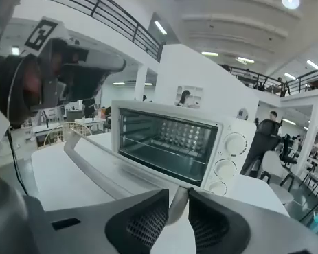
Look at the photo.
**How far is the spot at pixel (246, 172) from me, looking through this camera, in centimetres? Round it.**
90

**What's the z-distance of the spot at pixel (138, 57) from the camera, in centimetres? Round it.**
302

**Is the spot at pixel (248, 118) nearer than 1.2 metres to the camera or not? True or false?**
false

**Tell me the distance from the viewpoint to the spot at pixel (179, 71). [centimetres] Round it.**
352

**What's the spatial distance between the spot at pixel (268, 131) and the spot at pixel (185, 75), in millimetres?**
3287

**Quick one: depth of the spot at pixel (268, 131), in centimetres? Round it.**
76

